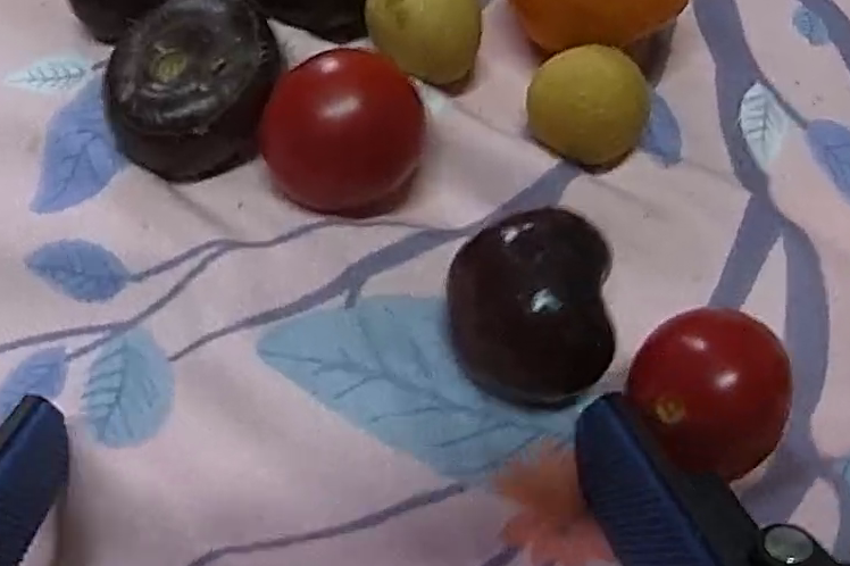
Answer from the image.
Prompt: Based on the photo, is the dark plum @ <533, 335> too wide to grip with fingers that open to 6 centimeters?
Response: Nope

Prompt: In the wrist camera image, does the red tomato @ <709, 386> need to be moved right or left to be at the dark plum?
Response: left

